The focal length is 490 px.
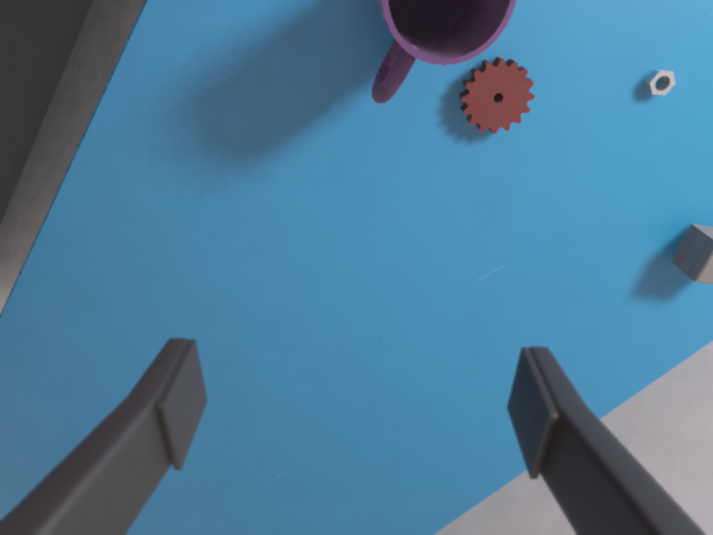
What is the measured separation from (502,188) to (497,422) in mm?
275

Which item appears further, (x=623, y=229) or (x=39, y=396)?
(x=39, y=396)

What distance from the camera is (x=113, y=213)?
418 mm

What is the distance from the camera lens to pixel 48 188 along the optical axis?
1089mm

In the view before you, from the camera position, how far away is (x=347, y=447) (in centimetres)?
56.1

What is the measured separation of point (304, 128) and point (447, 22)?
0.13 meters

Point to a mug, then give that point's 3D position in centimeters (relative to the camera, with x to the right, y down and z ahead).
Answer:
(431, 22), at (5.2, -16.9, 33.6)

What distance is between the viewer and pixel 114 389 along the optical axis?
1.709 ft

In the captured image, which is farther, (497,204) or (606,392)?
(606,392)

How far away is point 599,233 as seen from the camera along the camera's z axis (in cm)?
41.9

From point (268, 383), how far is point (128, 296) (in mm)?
164

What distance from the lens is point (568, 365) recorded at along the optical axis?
0.49 meters

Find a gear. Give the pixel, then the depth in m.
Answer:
(507, 99), 0.351 m

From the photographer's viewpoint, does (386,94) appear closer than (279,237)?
Yes

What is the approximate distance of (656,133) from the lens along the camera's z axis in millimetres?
375

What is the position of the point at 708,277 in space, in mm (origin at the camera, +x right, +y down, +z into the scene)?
(287, 9, 397)

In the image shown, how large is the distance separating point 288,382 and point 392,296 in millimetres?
152

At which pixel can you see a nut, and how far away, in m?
[664,85], 0.354 m

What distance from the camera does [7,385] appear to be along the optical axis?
521 mm

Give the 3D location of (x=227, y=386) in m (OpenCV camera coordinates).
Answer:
(-0.137, 0.127, 0.516)
